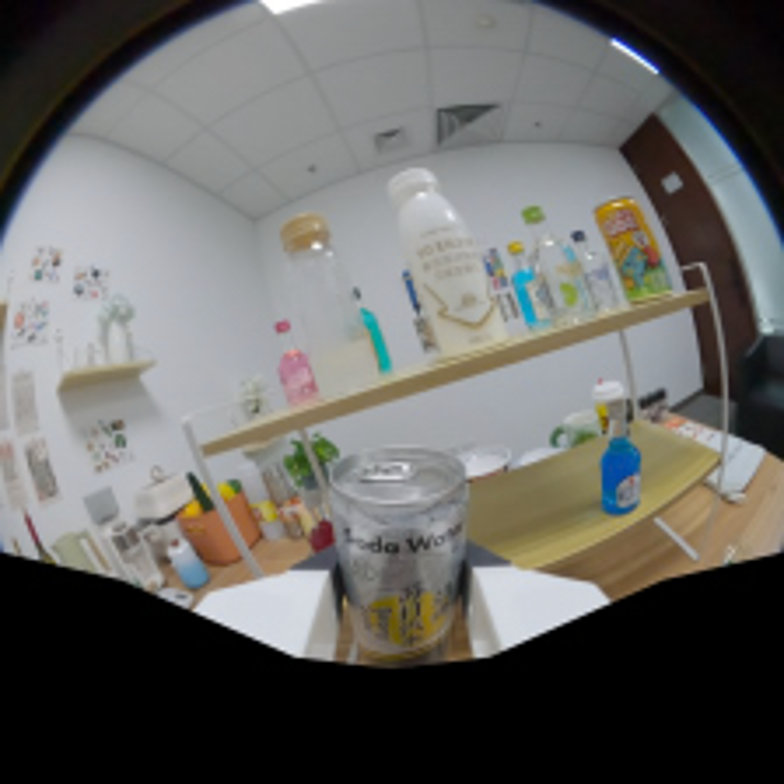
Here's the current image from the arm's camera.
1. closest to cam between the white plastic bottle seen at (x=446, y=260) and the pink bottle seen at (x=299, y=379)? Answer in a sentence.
In the comparison between the white plastic bottle seen at (x=446, y=260) and the pink bottle seen at (x=299, y=379), the closer to the camera is the white plastic bottle.
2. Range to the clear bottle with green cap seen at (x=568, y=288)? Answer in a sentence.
Measured from the camera, the clear bottle with green cap seen at (x=568, y=288) is 0.180 m away.
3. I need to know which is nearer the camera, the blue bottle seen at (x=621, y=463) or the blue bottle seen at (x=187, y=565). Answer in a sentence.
Of the blue bottle seen at (x=621, y=463) and the blue bottle seen at (x=187, y=565), the lower depth value goes to the blue bottle seen at (x=621, y=463).
